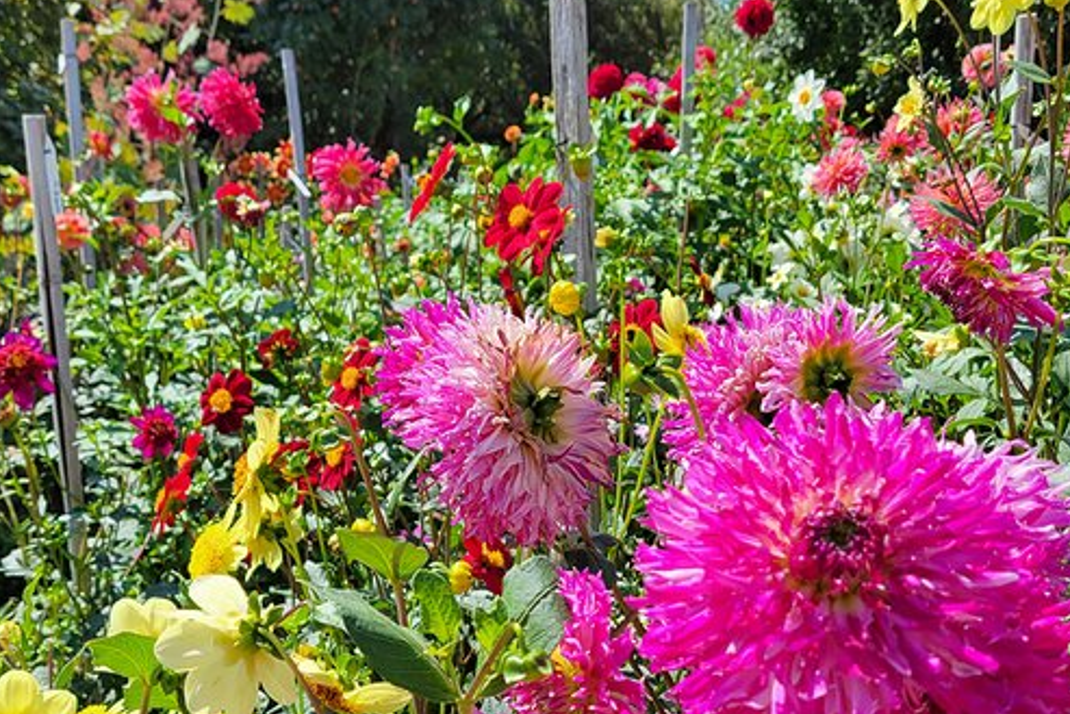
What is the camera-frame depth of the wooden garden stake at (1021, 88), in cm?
227.0
